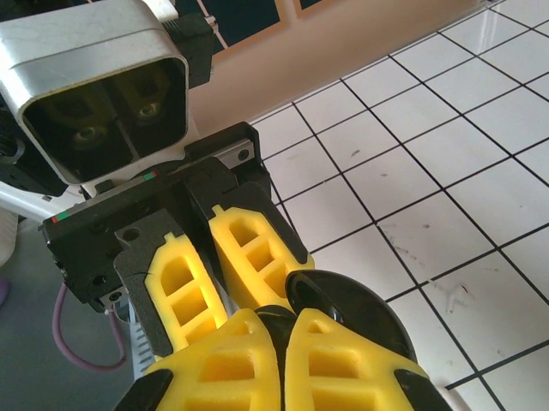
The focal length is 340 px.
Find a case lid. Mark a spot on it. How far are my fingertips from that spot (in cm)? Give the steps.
Where the fingertips would meet: at (281, 333), depth ≈ 9.3 cm
Case lid: at (365, 308), depth ≈ 8.9 cm
Ahead = object depth - fingertip depth = 8.9 - 9.3 = -0.4 cm
Right of the fingertips ≈ 2.2 cm
Down from the fingertips ≈ -0.8 cm
Straight-line distance = sqrt(ahead^2 + right^2 + down^2) = sqrt((-0.4)^2 + 2.2^2 + (-0.8)^2) = 2.4 cm
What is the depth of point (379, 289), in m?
0.398
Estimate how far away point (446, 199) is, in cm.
43.6
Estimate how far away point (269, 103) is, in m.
0.664
